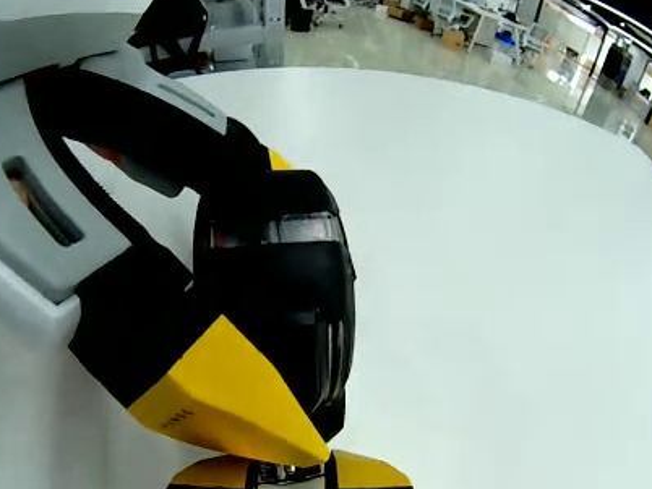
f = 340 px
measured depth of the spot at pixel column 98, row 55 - 9.1 centimeters.
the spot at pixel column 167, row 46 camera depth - 76.5 centimeters.
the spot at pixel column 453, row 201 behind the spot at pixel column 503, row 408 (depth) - 9.6 centimeters.
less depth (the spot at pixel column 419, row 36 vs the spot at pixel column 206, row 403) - The spot at pixel column 206, row 403.
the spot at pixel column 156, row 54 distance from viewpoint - 76.4 centimeters.
